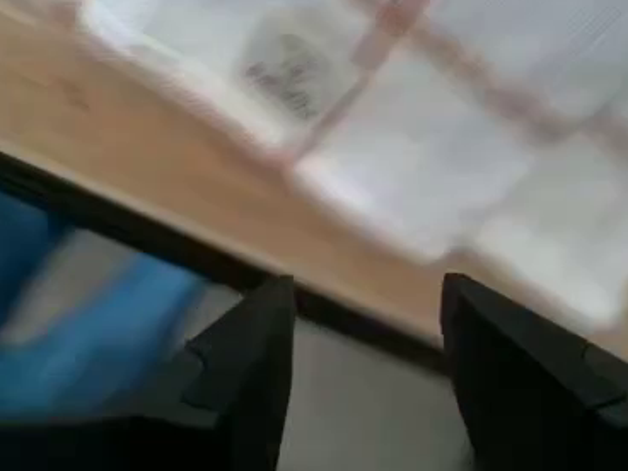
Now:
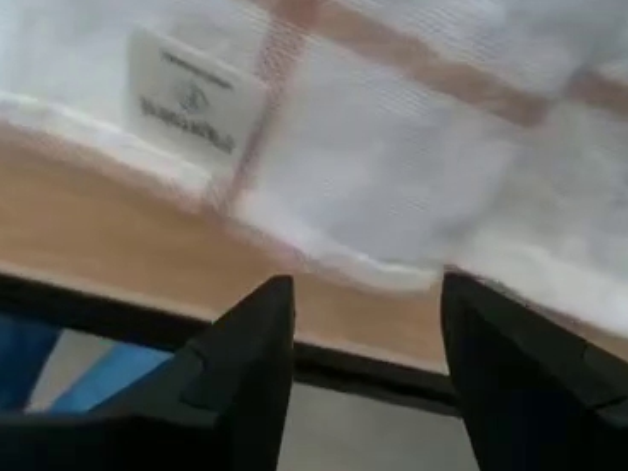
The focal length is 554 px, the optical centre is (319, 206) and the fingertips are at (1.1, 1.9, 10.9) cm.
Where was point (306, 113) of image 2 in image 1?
[381, 101]
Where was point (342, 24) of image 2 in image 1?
[425, 41]
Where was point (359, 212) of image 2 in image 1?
[401, 187]
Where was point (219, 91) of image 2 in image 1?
[318, 71]
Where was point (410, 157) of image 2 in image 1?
[453, 153]
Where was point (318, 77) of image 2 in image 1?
[397, 77]
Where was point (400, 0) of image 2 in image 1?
[474, 32]
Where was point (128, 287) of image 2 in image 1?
[182, 213]
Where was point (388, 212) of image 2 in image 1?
[425, 191]
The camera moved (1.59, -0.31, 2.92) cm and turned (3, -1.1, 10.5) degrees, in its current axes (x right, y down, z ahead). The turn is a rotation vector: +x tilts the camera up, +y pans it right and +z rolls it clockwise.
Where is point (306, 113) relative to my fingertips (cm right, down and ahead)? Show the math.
Match in image 1: (381, 101)
Lens distortion: small
With the camera's turn undone = (381, 101) rotated by (-3, 1.1, -10.5) degrees = (374, 120)
Disparity in x = 374 - 306 = 68 px
Pixels from centre = 374 - 319 = 55 px
Depth = (focal length * move right - pixels from centre * move ahead) / disparity = (554 * 1.59 - 55 * 2.92) / 68 = (880.86 - 160.6) / 68 = 720.26 / 68 = 10.6 cm
Right of the camera = (x - centre x) * depth / focal length = (306 - 319) * 10.6 / 554 = -0.2 cm
Down from the camera = (y - centre y) * depth / focal length = (113 - 206) * 10.6 / 554 = -1.8 cm
From the fingertips = (right, down, depth) - fingertips = (-0.2, -1.8, 10.6) - (1.1, 1.9, 10.9) = (-1.3, -3.7, -0.3) cm
Between the fingers? no
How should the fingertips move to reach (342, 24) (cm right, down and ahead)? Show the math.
Match in image 1: (425, 41)
Lens distortion: small
With the camera's turn undone = (425, 41) rotated by (-3, 1.1, -10.5) degrees = (405, 54)
Disparity in x = 405 - 342 = 63 px
Pixels from centre = 405 - 319 = 86 px
Depth = (focal length * move right - pixels from centre * move ahead) / disparity = (554 * 1.59 - 86 * 2.92) / 63 = (880.86 - 251.12) / 63 = 629.74 / 63 = 10.0 cm
Right of the camera = (x - centre x) * depth / focal length = (342 - 319) * 10.0 / 554 = 0.4 cm
Down from the camera = (y - centre y) * depth / focal length = (24 - 206) * 10.0 / 554 = -3.3 cm
From the fingertips = (right, down, depth) - fingertips = (0.4, -3.3, 10.0) - (1.1, 1.9, 10.9) = (-0.7, -5.2, -0.9) cm
Between the fingers? no
